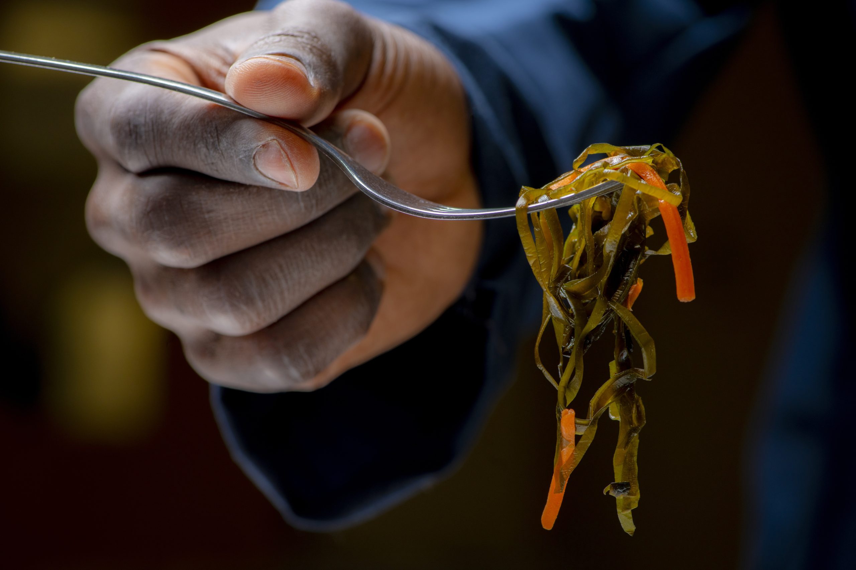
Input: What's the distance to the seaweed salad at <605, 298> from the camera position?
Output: In camera coordinates, the seaweed salad at <605, 298> has a depth of 25.7 cm.
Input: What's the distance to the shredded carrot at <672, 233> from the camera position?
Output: In camera coordinates, the shredded carrot at <672, 233> has a depth of 23.5 cm.
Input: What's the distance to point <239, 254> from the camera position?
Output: In camera coordinates, point <239, 254> has a depth of 31.1 cm.
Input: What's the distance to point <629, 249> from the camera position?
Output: In camera coordinates, point <629, 249> has a depth of 25.8 cm.
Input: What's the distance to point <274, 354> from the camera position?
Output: In camera coordinates, point <274, 354> has a depth of 32.5 cm.
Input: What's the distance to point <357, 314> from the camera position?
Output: In camera coordinates, point <357, 314> has a depth of 34.1 cm.
